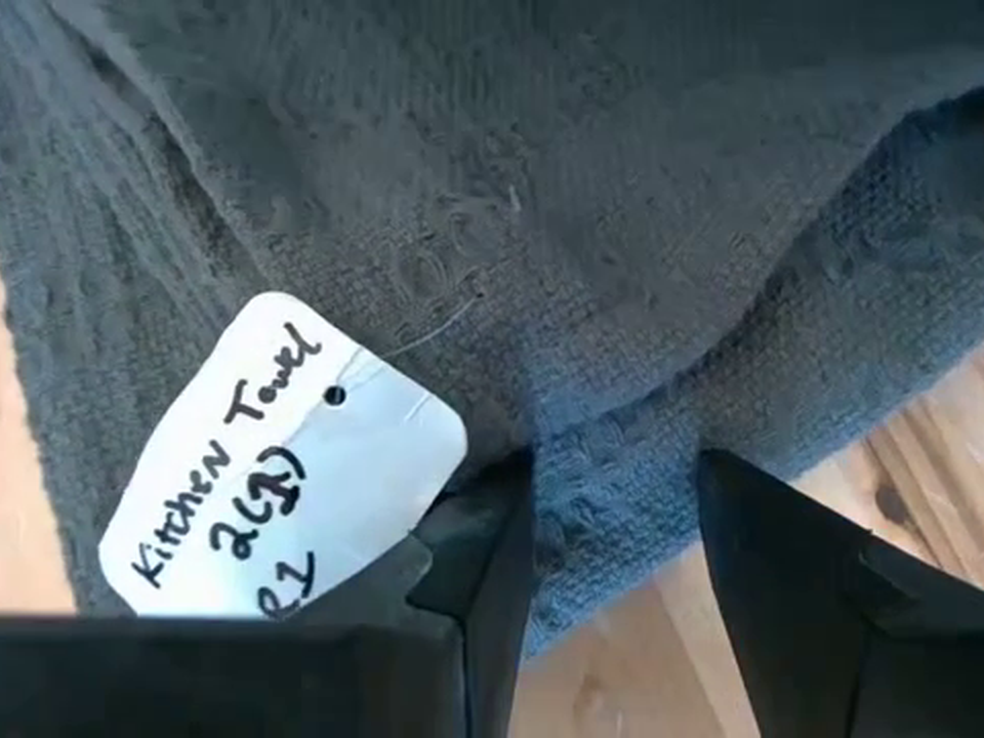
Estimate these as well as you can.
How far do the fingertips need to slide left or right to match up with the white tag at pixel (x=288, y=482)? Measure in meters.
Roughly 0.056 metres left.
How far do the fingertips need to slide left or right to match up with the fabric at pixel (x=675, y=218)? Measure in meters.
Roughly 0.010 metres right.
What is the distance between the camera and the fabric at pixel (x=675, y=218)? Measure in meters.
It's roughly 0.126 metres from the lens.
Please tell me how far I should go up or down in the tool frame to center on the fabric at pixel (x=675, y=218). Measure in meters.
Just 0.039 metres up.
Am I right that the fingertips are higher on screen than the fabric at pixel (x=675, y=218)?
No.
